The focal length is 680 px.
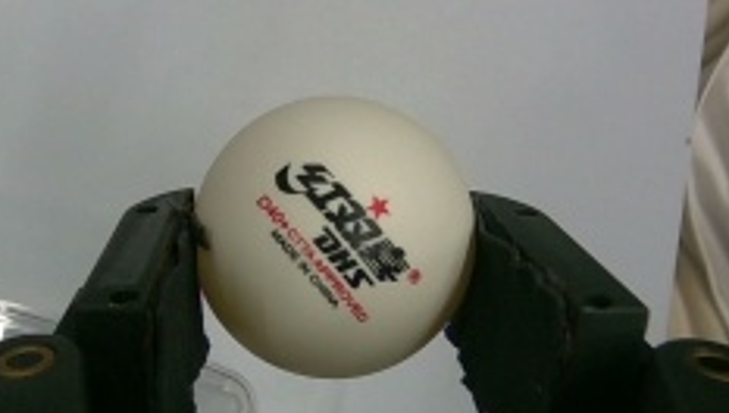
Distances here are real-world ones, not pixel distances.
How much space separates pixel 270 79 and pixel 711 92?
0.785ft

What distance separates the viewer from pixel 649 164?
0.332 meters

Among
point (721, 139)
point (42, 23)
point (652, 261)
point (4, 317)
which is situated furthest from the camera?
point (721, 139)

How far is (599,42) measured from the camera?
0.343m

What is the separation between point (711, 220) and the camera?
0.376 m

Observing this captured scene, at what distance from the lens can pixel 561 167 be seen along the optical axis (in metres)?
0.324

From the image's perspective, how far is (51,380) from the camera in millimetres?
63

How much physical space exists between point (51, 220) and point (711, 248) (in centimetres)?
32.7

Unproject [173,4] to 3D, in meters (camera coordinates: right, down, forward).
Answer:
(-0.090, -0.095, 0.312)

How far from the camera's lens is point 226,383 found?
0.898 ft

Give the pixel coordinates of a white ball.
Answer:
[333, 233]

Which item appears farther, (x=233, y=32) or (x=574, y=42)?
(x=574, y=42)

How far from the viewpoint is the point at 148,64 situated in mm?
302

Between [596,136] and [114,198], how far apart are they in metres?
0.220

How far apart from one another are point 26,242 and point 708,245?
0.336 m

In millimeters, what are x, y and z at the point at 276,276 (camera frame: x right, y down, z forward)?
(-12, 9, 89)

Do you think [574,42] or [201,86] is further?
[574,42]

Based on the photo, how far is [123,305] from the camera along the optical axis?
0.070 m
